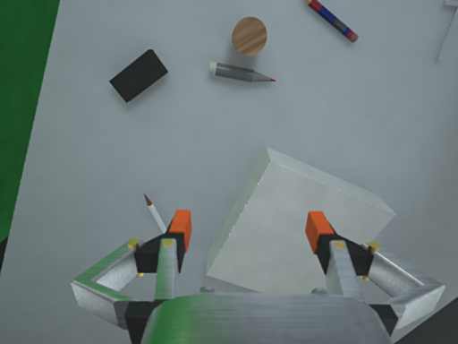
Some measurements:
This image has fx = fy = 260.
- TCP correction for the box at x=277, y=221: 6.7 centimetres right, then 17.3 centimetres down.
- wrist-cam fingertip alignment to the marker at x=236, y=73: 0.3 centimetres left, then 5.1 centimetres up.
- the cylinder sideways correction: 1.2 centimetres right.
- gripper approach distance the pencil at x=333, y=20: 28.2 centimetres.
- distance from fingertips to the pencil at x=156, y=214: 37.3 centimetres.
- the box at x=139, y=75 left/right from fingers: 13.9 centimetres left.
